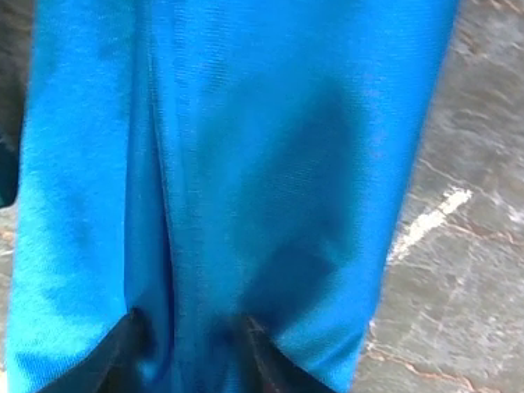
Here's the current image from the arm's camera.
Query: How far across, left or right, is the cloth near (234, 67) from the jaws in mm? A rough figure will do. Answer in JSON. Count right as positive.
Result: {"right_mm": 11}
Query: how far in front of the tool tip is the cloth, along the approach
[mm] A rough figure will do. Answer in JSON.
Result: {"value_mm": 29}
